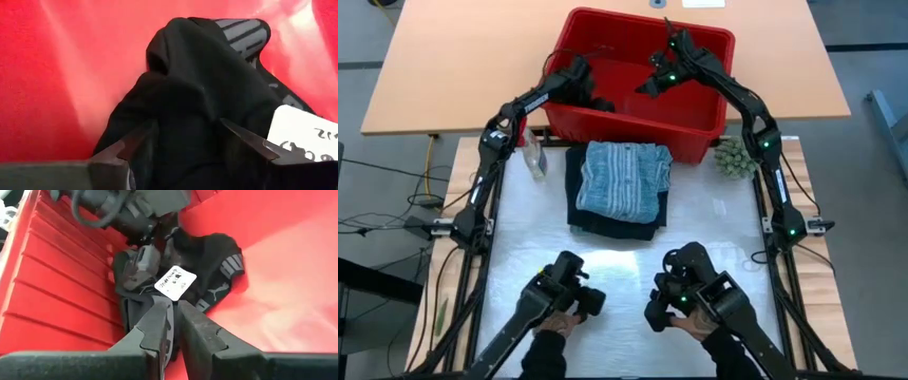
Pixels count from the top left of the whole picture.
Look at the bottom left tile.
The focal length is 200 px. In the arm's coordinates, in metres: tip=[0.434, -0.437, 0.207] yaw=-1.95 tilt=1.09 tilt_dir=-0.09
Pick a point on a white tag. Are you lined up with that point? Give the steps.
White tag: at (174, 281)
Going straight down, the gripper lands at: (234, 375)
Error right in the image ≈ -0.036 m
Error up in the image ≈ 0.095 m
Image right, in the arm's axes = (cos(yaw), sin(yaw)) = (cos(-1.95), sin(-1.95)) = (-0.370, -0.929)
Image up, in the arm's axes = (-sin(yaw), cos(yaw)) = (0.929, -0.370)
Move = error right × image right + error up × image up = -0.036 × (-0.370, -0.929) + 0.095 × (0.929, -0.370) = (0.102, -0.002) m
Goal = tip + move = (0.434, -0.437) + (0.102, -0.002) = (0.536, -0.439) m
Length of the move = √(0.102² + (-0.002)²) = 0.102 m
Lined up (within 0.02 m)? 0.102 ≥ 0.02, so no
